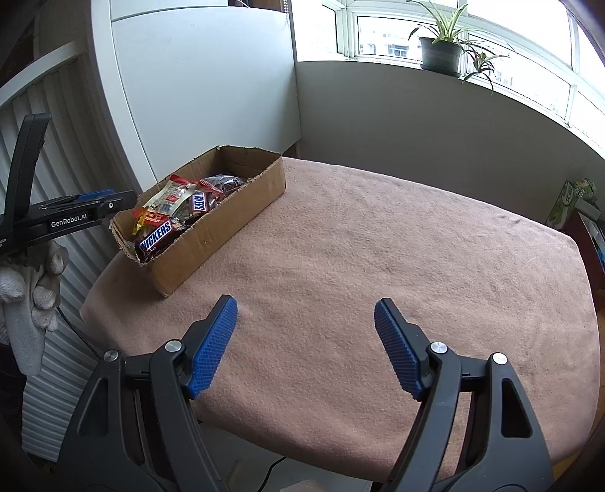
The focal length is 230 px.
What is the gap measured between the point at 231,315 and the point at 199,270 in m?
0.188

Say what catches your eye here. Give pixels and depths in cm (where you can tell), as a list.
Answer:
- pinkish brown cloth [397,265]: 25.5 cm
- green carton [567,204]
- white cabinet [204,95]: 40.4 cm
- potted plant [441,51]
- cardboard box [227,231]: 29.3 cm

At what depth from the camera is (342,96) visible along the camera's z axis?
0.684m

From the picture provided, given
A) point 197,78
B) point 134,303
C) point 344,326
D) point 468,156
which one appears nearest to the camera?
point 344,326

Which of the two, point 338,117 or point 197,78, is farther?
point 338,117

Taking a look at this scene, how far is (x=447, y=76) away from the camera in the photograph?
0.478 meters

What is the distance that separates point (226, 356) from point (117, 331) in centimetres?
15.7

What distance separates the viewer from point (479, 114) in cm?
50.0

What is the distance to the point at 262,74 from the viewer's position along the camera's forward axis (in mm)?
545

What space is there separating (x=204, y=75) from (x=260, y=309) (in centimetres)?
48.1

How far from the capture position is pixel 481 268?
235 mm

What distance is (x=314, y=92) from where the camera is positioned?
711mm

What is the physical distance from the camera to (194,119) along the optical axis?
40.8cm

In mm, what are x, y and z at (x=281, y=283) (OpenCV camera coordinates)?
(-24, 48, 248)

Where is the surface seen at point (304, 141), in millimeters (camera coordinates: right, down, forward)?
(5, -388, 872)

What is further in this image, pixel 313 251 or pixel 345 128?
pixel 345 128

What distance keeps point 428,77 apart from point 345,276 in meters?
0.689

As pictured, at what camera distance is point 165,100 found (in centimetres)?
32.4
